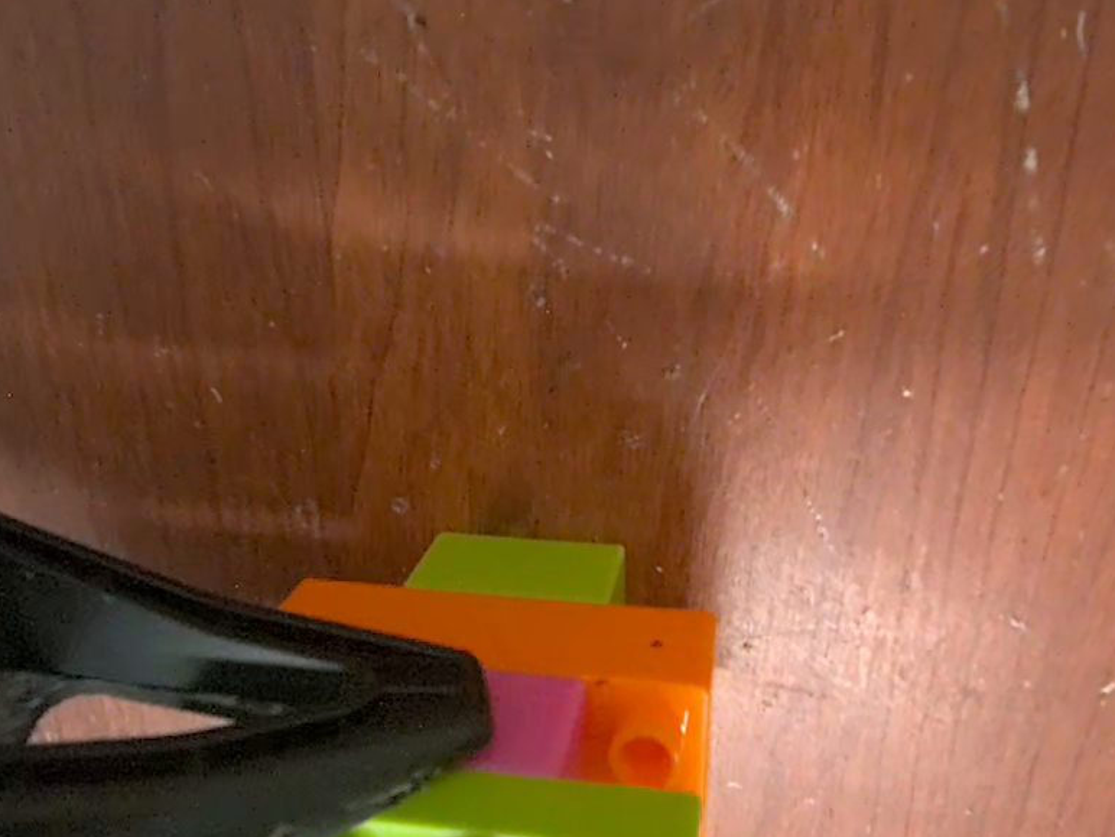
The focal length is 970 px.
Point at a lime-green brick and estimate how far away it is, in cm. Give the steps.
Pixel: (522, 568)
Opposite edges: (421, 560), (622, 576)
Apparent size = sqrt((622 - 421)^2 + (576 - 560)^2) = 202 px
Actual size: about 3.2 cm
Depth = focal length * actual size / apparent size = 970 * 3.2 / 202 = 15.4 cm
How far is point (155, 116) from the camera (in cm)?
14.1
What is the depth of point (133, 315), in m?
0.154
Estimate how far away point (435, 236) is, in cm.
14.2
